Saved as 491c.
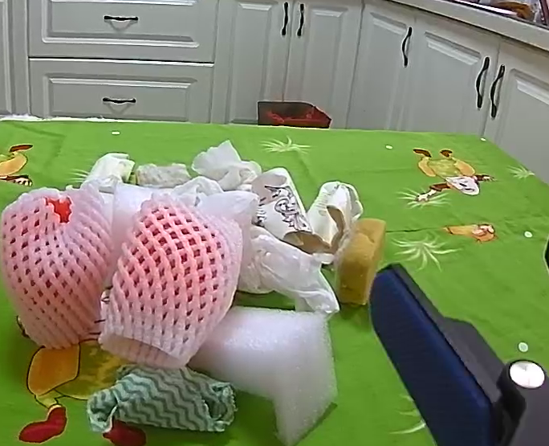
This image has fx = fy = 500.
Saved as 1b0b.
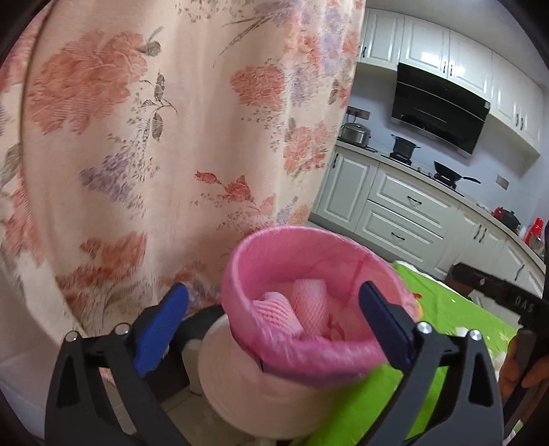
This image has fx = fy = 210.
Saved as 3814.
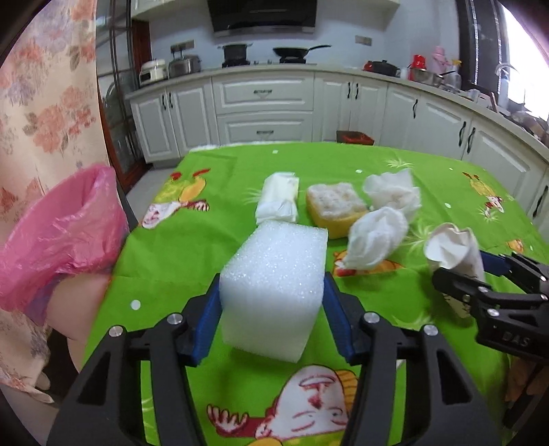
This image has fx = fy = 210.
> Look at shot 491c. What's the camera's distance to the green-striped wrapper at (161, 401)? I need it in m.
0.264 metres
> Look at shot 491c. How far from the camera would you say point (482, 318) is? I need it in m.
0.403 metres
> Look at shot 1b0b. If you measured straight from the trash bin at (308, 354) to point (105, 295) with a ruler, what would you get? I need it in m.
0.223 metres
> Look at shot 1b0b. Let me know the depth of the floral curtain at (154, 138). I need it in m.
0.189 metres
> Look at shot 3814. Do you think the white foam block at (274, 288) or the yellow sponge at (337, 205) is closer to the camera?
the white foam block
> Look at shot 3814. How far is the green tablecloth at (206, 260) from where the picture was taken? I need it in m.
0.191 metres
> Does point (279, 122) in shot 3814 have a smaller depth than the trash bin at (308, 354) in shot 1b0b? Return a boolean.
false
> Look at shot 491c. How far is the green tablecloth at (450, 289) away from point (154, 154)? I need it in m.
0.384 metres
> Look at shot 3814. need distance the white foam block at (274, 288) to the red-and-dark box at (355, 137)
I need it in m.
1.588 metres
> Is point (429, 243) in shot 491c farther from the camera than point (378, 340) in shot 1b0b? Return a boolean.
true
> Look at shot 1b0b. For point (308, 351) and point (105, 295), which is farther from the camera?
point (105, 295)
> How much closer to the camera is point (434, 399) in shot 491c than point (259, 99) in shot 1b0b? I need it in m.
0.151 metres
